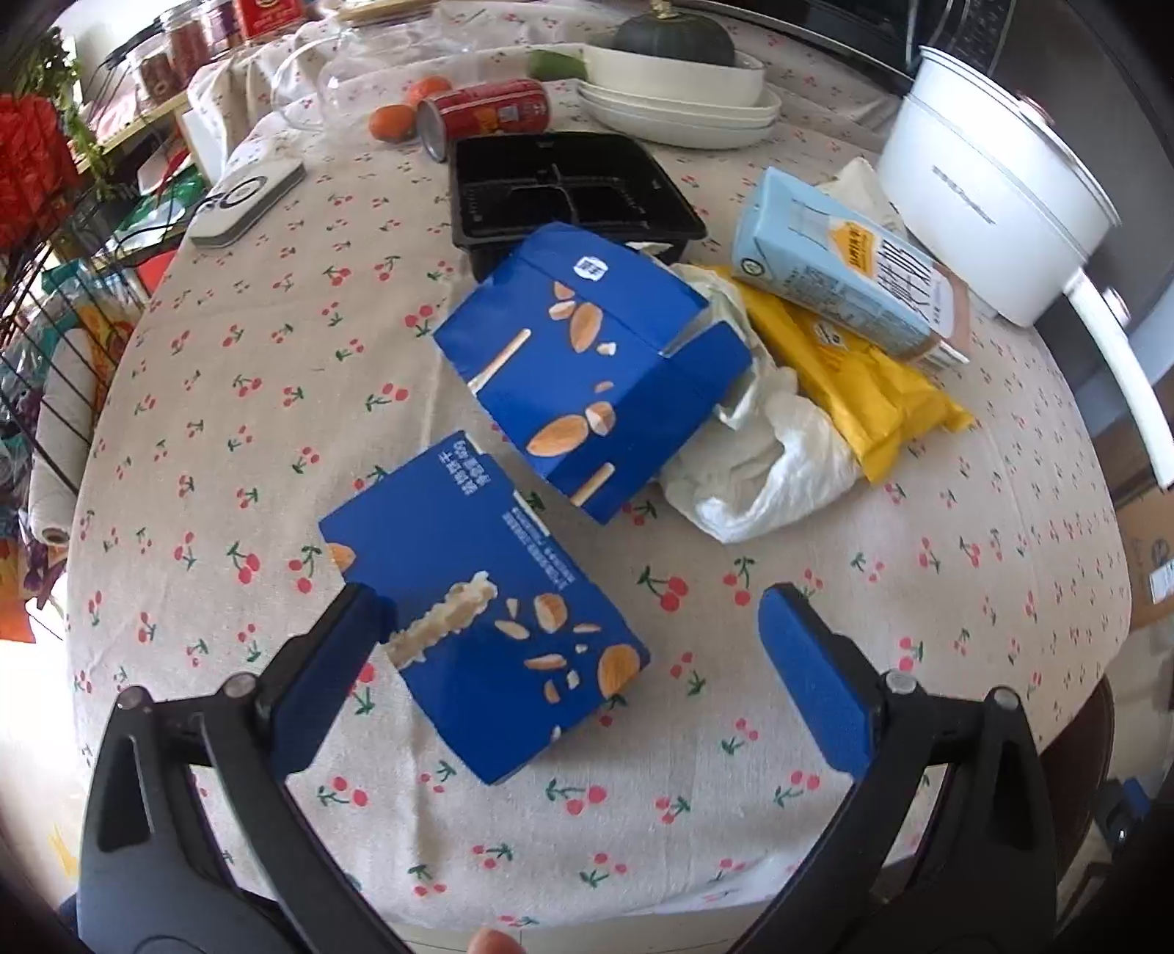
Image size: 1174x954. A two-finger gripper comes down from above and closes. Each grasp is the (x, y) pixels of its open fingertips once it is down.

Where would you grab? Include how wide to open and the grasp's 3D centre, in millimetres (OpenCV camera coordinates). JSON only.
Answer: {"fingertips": [[384, 664], [626, 597]], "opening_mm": 79, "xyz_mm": [-19, 52, 128]}

